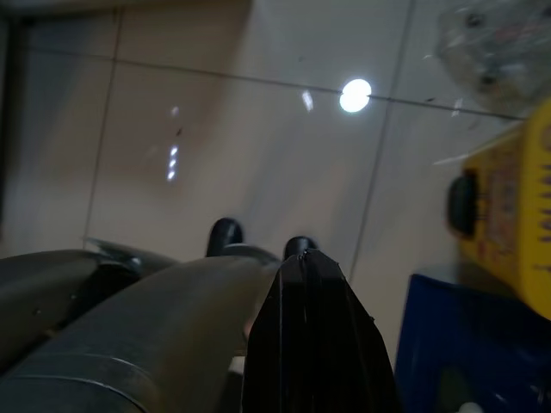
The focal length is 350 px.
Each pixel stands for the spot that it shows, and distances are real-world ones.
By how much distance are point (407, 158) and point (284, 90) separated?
0.828 ft

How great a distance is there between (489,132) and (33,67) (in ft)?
3.202

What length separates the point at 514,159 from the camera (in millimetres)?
390

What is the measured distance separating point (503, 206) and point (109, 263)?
451mm

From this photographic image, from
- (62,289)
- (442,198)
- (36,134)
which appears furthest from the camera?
(36,134)

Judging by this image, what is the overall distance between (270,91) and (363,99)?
0.170 metres

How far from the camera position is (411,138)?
59.9cm

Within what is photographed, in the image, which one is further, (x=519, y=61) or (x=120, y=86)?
(x=120, y=86)

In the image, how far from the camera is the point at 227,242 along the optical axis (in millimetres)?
642

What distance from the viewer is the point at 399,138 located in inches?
23.76

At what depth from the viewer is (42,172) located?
31.42 inches

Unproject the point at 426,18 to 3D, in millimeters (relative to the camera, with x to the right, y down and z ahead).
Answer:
(258, -312, 590)

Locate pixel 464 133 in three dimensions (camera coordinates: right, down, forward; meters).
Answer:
(0.315, -0.113, 0.577)

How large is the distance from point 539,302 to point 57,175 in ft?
2.935

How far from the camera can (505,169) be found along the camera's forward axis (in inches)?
16.30

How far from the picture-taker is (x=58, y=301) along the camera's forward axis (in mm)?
308

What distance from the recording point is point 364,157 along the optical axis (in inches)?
24.28

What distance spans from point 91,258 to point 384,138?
0.488 meters

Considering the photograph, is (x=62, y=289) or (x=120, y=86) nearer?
(x=62, y=289)

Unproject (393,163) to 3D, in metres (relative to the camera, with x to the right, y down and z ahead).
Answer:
(0.207, -0.066, 0.606)

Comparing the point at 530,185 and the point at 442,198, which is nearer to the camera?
the point at 530,185

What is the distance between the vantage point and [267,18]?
2.123 feet

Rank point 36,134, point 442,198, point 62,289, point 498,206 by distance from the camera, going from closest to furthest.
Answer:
point 62,289 < point 498,206 < point 442,198 < point 36,134
